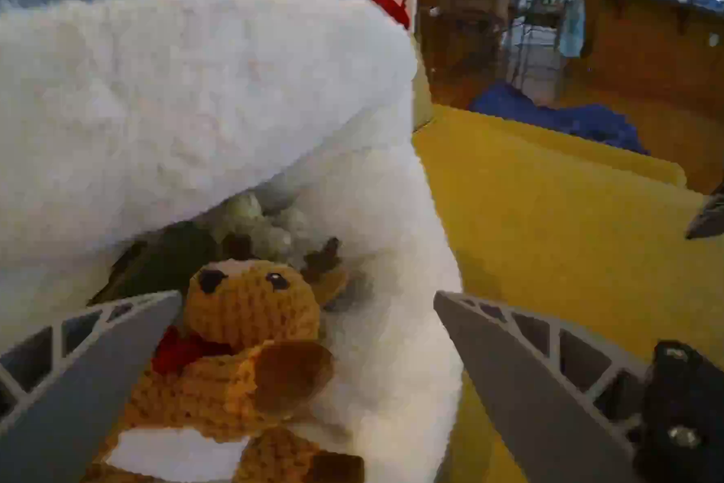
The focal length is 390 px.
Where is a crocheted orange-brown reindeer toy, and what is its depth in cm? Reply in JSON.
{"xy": [210, 405], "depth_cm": 14.9}
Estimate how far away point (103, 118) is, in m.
0.136
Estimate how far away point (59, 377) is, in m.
0.064
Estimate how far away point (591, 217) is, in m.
0.529
